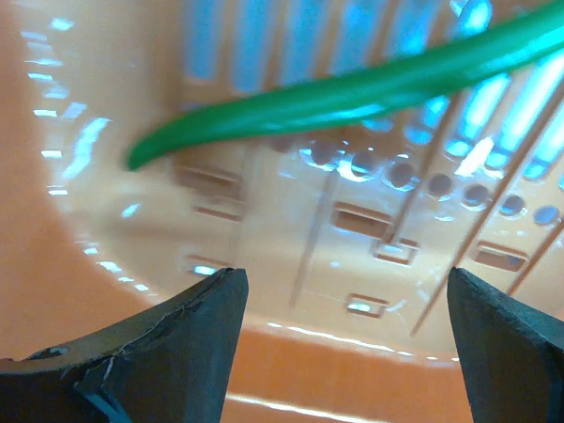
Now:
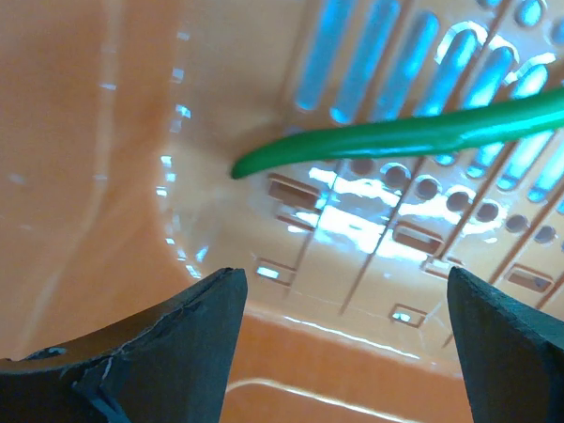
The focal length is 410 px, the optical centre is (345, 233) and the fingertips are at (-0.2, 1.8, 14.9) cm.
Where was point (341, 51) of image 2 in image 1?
[227, 0]
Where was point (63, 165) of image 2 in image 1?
out of view
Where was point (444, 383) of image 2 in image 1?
[415, 375]
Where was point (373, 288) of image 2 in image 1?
[321, 278]
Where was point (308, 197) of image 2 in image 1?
[225, 184]
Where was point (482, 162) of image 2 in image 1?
[426, 123]
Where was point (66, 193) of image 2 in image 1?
out of view
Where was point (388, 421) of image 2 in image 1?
out of view
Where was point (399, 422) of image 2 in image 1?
out of view
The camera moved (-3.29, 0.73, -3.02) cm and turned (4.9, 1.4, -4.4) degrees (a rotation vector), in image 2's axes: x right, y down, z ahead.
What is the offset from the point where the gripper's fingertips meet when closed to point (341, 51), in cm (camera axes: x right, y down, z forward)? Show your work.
Match in image 1: (227, 0)
Lens distortion: small
With the camera's turn undone = (227, 0) rotated by (-4.9, -1.4, 4.4) degrees = (238, 35)
Shift in x = 238 - 341 = -103 px
Pixels from centre = 238 - 345 = -107 px
Depth = (focal length * move right - pixels from centre * move ahead) / shift = (410 * (-3.29) - (-107) * (-3.02)) / (-103) = (-1348.9 - 323.14) / (-103) = -1672.04 / (-103) = 16.2 cm
Right of the camera = (x - centre x) * depth / focal length = (341 - 345) * 16.2 / 410 = -0.2 cm
Down from the camera = (y - centre y) * depth / focal length = (51 - 233) * 16.2 / 410 = -7.2 cm
Offset = (right, down, depth) - fingertips = (-0.2, -7.2, 16.2) - (-0.2, 1.8, 14.9) = (0.0, -9.0, 1.3) cm
Between the fingers? no
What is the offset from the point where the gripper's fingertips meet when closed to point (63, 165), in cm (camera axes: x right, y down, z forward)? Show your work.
Match in image 1: out of view, so can't triangulate
Depth by eye ≈ 13.3 cm
Right of the camera ≈ -9.3 cm
Down from the camera ≈ -2.3 cm
Offset = (right, down, depth) - fingertips = (-9.3, -2.3, 13.3) - (-0.2, 1.8, 14.9) = (-9.1, -4.1, -1.6) cm
Between the fingers? no
